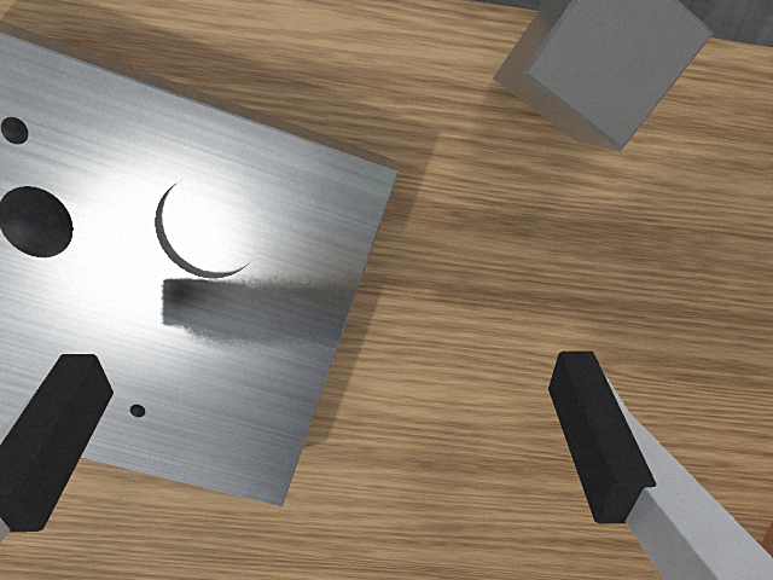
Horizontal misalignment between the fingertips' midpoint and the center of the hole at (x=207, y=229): 4.3 centimeters
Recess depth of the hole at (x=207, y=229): 0.3 centimeters
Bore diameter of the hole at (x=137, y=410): 0.5 centimeters
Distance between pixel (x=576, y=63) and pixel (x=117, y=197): 11.7 centimeters
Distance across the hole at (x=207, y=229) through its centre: 2.7 centimeters
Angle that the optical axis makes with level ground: 70 degrees
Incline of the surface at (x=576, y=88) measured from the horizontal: 0 degrees
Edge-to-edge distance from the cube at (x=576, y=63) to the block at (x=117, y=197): 3.6 centimeters
